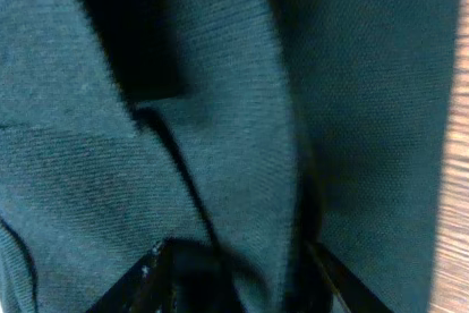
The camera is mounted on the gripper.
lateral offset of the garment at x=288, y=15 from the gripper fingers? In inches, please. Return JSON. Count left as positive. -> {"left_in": -0.5}
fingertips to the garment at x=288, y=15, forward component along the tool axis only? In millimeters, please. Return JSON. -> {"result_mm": 38}
